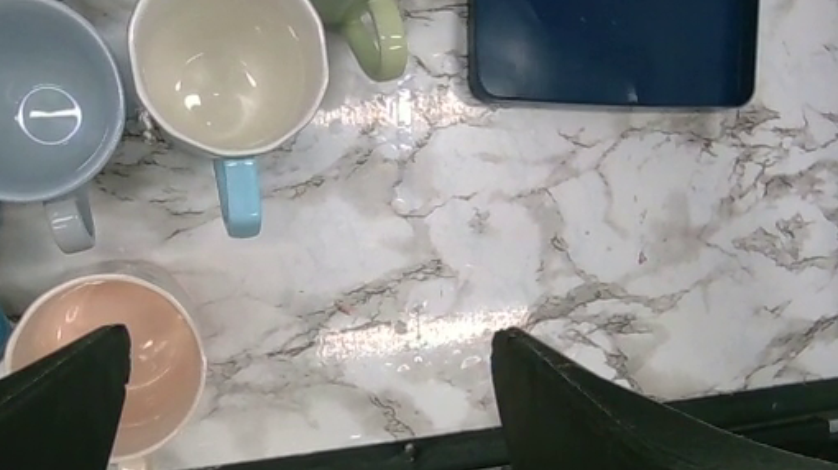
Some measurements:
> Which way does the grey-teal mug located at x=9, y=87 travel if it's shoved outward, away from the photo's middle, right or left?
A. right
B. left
B.
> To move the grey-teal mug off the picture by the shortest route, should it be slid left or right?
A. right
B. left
B.
